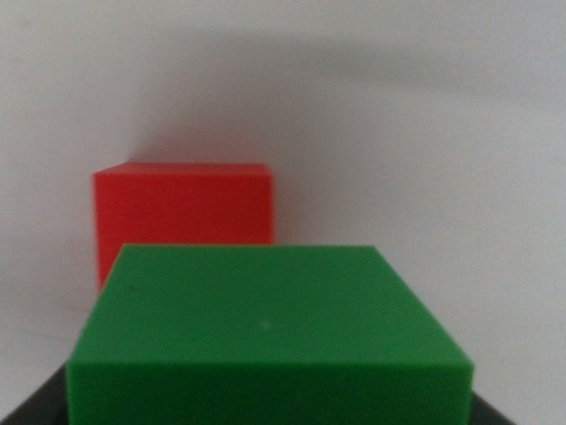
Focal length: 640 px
Query: Tell me how far into the scene the point at (213, 300) sits, measured from the camera. (Unit: cm)
Result: approx. 10 cm
Query: The red cube at (184, 212) or the point at (131, 154), which one's closer?
Result: the red cube at (184, 212)
Query: How much farther from the camera is the point at (559, 76) than the point at (148, 393)? (Unit: cm)
Result: approx. 14 cm
Query: What distance separates the point at (16, 44) from the camera? (Unit: cm)
Result: approx. 21 cm
Query: Estimate how far from the lens the point at (6, 298) is. (Unit: cm)
Result: approx. 22 cm
